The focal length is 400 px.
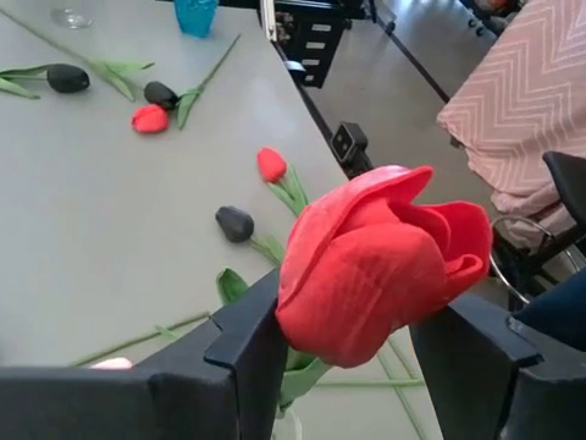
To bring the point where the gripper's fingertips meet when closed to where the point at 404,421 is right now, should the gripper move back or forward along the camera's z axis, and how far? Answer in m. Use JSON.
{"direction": "forward", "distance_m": 0.262}

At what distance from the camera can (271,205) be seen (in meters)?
0.496

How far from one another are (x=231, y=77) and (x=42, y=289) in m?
0.413

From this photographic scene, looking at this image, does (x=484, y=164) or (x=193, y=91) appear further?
(x=484, y=164)

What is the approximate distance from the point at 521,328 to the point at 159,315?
1.188 ft

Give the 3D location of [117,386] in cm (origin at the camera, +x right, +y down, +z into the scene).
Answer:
(-1.6, 1.5, 3.6)

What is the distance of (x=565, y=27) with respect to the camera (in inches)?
65.83

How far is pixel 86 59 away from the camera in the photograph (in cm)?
57.1

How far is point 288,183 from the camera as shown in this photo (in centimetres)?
51.5

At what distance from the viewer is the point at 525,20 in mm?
1822

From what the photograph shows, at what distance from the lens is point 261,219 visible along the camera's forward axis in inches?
18.89

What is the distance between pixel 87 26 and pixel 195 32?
0.162 m

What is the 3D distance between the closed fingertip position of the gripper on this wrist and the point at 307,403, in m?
0.292

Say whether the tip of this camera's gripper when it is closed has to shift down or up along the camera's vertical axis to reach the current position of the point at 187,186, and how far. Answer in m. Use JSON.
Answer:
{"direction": "up", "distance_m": 0.060}

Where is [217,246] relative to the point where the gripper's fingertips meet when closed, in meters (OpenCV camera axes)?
(-0.098, 0.009, 0.334)

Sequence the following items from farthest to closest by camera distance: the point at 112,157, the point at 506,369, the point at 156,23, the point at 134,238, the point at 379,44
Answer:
the point at 379,44, the point at 156,23, the point at 112,157, the point at 134,238, the point at 506,369

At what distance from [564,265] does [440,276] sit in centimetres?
202.3

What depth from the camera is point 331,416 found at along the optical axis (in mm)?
358

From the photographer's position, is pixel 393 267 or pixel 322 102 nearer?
pixel 393 267

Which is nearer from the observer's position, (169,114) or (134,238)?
(134,238)

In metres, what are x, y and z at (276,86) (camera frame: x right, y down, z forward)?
(-0.026, -0.219, 0.652)

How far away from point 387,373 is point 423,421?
0.177 feet

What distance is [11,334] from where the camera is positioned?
1.120 ft

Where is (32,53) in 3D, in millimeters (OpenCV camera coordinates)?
(-352, -225, 552)

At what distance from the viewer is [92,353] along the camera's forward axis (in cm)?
34.7

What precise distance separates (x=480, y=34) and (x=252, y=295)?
3837 millimetres

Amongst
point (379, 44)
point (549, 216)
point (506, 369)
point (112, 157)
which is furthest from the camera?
point (379, 44)
